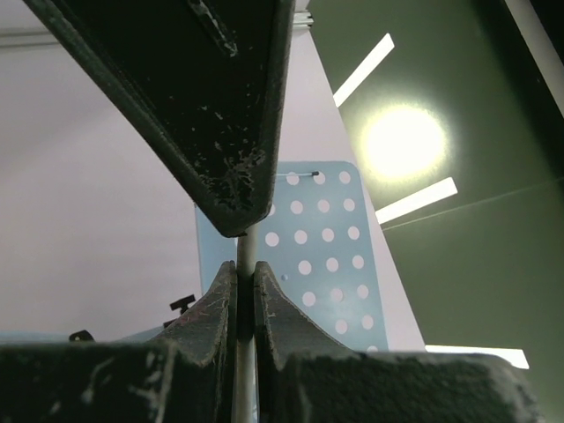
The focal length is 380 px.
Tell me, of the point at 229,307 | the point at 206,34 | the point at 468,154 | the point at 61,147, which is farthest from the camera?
the point at 468,154

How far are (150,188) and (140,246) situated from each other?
0.395 ft

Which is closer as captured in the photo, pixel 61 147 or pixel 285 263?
pixel 285 263

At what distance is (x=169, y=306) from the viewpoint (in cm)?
67.4

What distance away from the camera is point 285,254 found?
20.49 inches

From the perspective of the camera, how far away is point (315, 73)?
3.078ft

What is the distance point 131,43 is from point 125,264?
697 mm

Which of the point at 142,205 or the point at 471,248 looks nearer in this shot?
the point at 142,205

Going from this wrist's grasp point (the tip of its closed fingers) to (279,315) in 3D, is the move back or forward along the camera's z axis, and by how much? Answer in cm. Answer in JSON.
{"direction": "back", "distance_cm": 6.0}

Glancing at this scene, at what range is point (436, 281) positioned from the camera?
63.64 inches

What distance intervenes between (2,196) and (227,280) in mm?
738

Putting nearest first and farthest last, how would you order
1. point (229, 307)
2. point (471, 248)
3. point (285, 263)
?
point (229, 307) → point (285, 263) → point (471, 248)

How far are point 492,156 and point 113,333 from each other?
181.7 cm

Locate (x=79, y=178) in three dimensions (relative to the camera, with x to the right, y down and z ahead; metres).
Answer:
(-0.393, -0.064, 0.713)

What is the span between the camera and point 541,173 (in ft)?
6.175

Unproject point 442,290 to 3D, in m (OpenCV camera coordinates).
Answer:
(0.663, 0.327, 1.613)

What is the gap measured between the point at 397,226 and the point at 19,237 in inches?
54.36

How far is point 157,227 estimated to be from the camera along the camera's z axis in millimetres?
738

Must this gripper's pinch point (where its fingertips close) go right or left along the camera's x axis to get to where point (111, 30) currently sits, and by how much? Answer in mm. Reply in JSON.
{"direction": "left", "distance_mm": 19}

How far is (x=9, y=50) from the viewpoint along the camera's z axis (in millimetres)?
730

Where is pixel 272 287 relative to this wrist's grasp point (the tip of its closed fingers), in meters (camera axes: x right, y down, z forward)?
(0.011, 0.000, -0.039)

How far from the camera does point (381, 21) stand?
1942 millimetres

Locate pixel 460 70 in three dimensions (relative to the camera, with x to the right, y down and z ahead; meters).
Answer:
(0.876, -0.693, 1.927)

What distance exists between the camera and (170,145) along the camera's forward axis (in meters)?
0.073

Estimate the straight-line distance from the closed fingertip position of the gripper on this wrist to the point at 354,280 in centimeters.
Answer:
42.0

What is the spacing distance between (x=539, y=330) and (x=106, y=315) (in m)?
1.778

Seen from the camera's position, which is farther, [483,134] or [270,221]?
[483,134]
